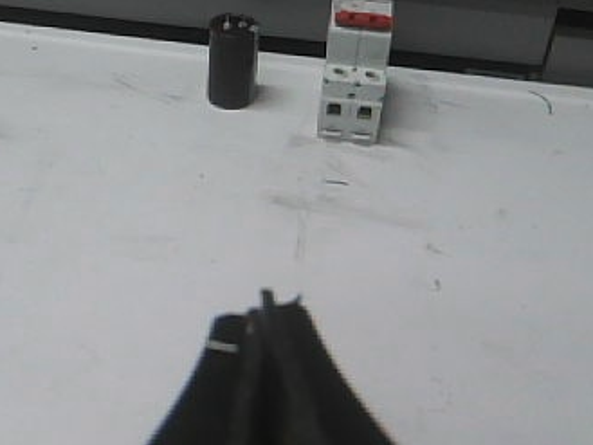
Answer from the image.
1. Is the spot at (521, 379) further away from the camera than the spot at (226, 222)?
No
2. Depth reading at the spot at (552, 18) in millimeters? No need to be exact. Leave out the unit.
557
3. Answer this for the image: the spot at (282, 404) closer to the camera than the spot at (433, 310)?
Yes
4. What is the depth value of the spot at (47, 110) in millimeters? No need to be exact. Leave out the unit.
515
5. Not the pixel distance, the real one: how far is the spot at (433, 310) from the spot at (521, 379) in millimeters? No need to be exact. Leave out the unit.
49
